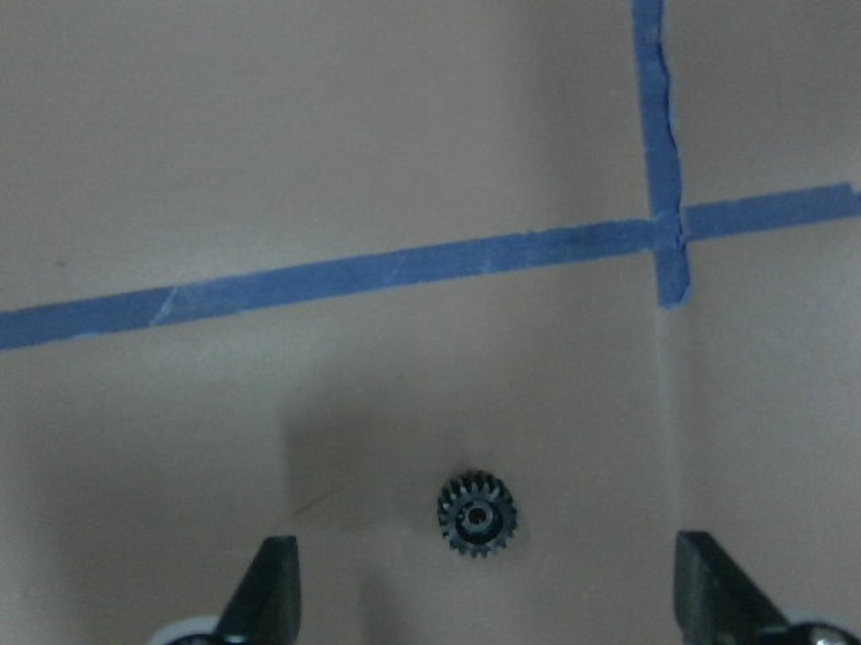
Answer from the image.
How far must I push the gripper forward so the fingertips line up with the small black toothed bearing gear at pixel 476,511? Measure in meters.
roughly 0.018 meters
